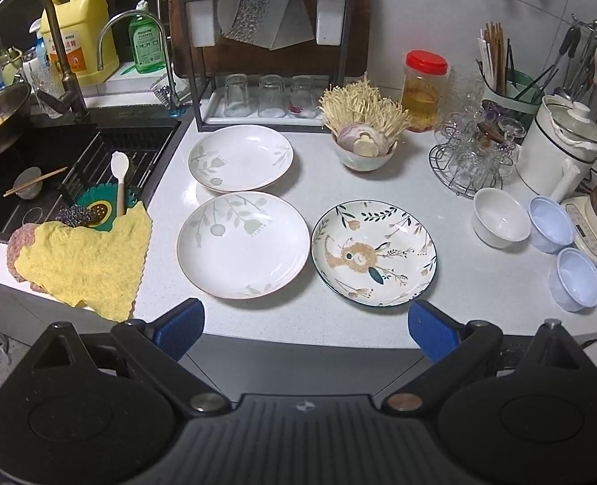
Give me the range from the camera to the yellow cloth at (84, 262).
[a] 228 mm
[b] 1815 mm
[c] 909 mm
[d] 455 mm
[d]
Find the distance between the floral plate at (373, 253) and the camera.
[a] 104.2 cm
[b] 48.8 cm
[b]
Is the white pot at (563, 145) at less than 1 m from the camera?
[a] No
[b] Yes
[b]
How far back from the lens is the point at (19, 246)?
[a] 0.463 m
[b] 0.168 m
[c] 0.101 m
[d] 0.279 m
[a]
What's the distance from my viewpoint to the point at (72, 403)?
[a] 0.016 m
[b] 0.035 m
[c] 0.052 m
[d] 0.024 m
[c]
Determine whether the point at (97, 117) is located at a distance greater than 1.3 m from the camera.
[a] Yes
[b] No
[b]
